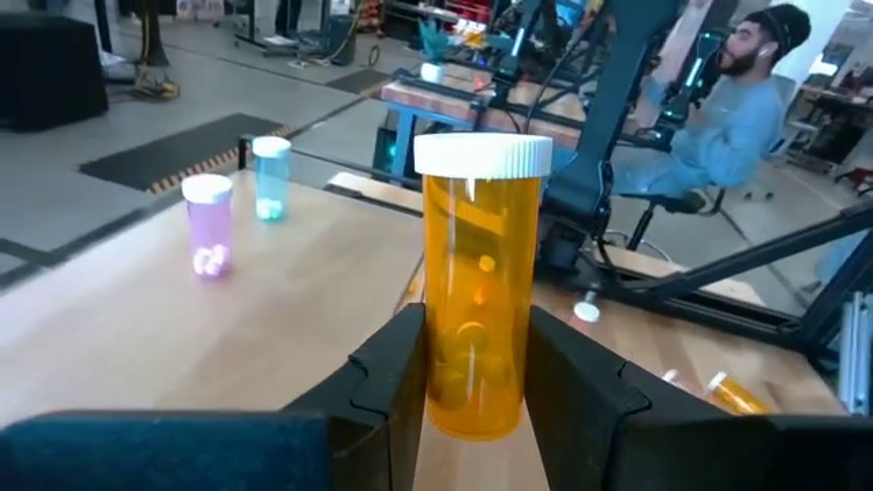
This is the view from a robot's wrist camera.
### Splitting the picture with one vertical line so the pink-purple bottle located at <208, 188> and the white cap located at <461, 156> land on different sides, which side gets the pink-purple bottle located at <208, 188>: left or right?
left

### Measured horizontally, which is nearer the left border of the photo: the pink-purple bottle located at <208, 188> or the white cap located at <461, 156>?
the pink-purple bottle

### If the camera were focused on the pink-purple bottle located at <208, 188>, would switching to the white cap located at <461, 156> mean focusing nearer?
yes

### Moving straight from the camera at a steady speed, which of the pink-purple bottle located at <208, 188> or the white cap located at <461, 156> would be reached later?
the pink-purple bottle

